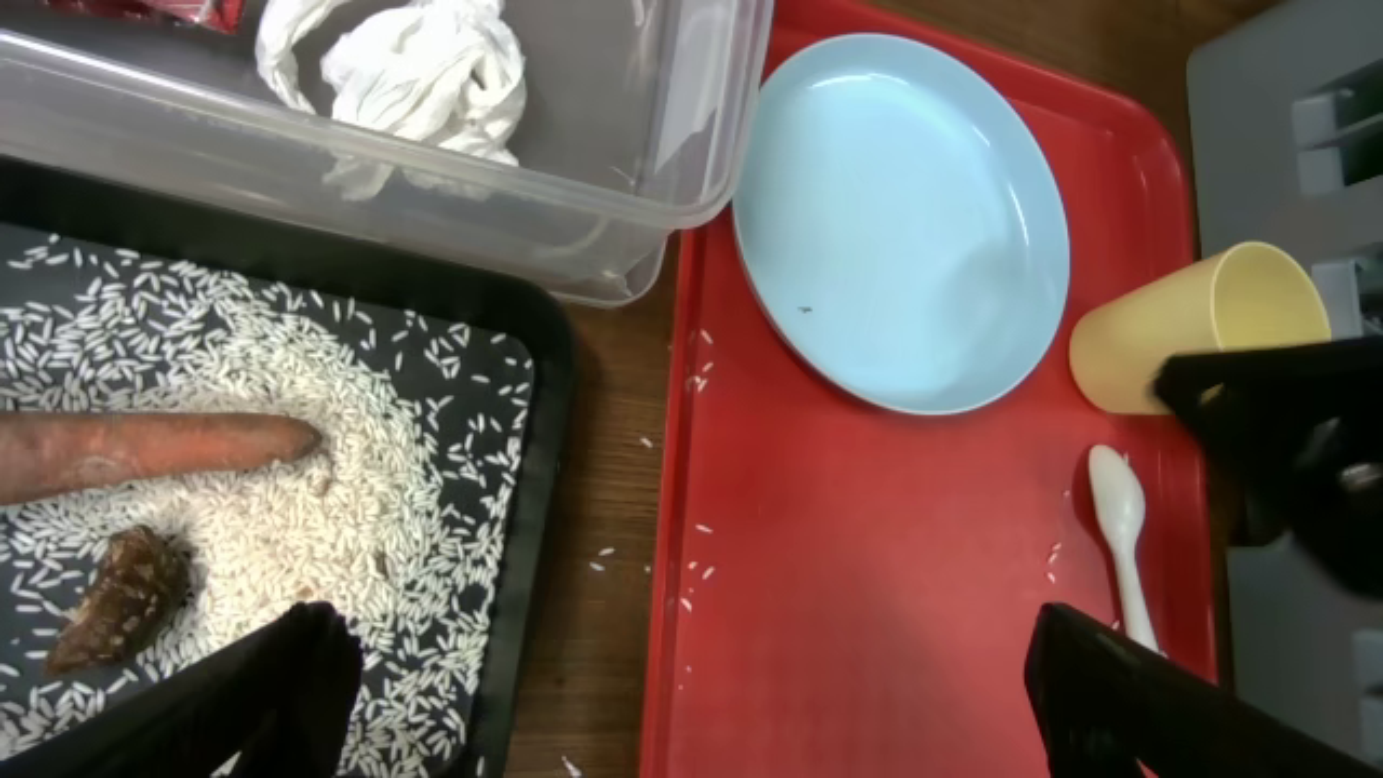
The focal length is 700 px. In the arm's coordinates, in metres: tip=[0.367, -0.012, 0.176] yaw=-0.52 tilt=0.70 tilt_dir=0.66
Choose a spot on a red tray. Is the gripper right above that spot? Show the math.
Red tray: at (887, 517)
Going straight down, the gripper lands at: (545, 566)
Offset right in the picture ≈ 0.155 m
Offset up in the picture ≈ 0.019 m
Picture right, in the arm's axes = (cos(yaw), sin(yaw)) = (cos(-0.52), sin(-0.52)) = (0.868, -0.497)
Picture up, in the arm's axes = (-sin(yaw), cos(yaw)) = (0.497, 0.868)
Move = offset right * picture right + offset up * picture up = 0.155 * (0.868, -0.497) + 0.019 * (0.497, 0.868) = (0.144, -0.061) m
New position = tip + move = (0.367, -0.012) + (0.144, -0.061) = (0.511, -0.073) m
Length of the move = sqrt(0.144^2 + (-0.061)^2) = 0.156 m
Lined up (within 0.02 m)? 0.156 >= 0.02, so no
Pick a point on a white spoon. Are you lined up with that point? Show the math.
White spoon: at (1120, 506)
Going straight down, the gripper lands at: (545, 566)
Offset right in the picture ≈ 0.290 m
Offset up in the picture ≈ 0.025 m
Picture right, in the arm's axes = (cos(yaw), sin(yaw)) = (cos(-0.52), sin(-0.52)) = (0.868, -0.497)
Picture up, in the arm's axes = (-sin(yaw), cos(yaw)) = (0.497, 0.868)
Move = offset right * picture right + offset up * picture up = 0.290 * (0.868, -0.497) + 0.025 * (0.497, 0.868) = (0.264, -0.122) m
New position = tip + move = (0.367, -0.012) + (0.264, -0.122) = (0.631, -0.134) m
Length of the move = sqrt(0.264^2 + (-0.122)^2) = 0.291 m
Lined up (within 0.02 m)? 0.291 >= 0.02, so no
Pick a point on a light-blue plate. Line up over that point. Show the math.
Light-blue plate: at (900, 217)
Going straight down, the gripper lands at: (545, 566)
Offset right in the picture ≈ 0.165 m
Offset up in the picture ≈ 0.164 m
Picture right, in the arm's axes = (cos(yaw), sin(yaw)) = (cos(-0.52), sin(-0.52)) = (0.868, -0.497)
Picture up, in the arm's axes = (-sin(yaw), cos(yaw)) = (0.497, 0.868)
Move = offset right * picture right + offset up * picture up = 0.165 * (0.868, -0.497) + 0.164 * (0.497, 0.868) = (0.225, 0.060) m
New position = tip + move = (0.367, -0.012) + (0.225, 0.060) = (0.592, 0.048) m
Length of the move = sqrt(0.225^2 + 0.060^2) = 0.233 m
Lined up to begin with (within 0.02 m)? 0.233 >= 0.02, so no
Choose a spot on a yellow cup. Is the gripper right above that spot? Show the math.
Yellow cup: at (1237, 303)
Going straight down, the gripper lands at: (545, 566)
Offset right in the picture ≈ 0.305 m
Offset up in the picture ≈ 0.118 m
Picture right, in the arm's axes = (cos(yaw), sin(yaw)) = (cos(-0.52), sin(-0.52)) = (0.868, -0.497)
Picture up, in the arm's axes = (-sin(yaw), cos(yaw)) = (0.497, 0.868)
Move = offset right * picture right + offset up * picture up = 0.305 * (0.868, -0.497) + 0.118 * (0.497, 0.868) = (0.323, -0.049) m
New position = tip + move = (0.367, -0.012) + (0.323, -0.049) = (0.690, -0.061) m
Length of the move = sqrt(0.323^2 + (-0.049)^2) = 0.327 m
Lined up (within 0.02 m)? 0.327 >= 0.02, so no
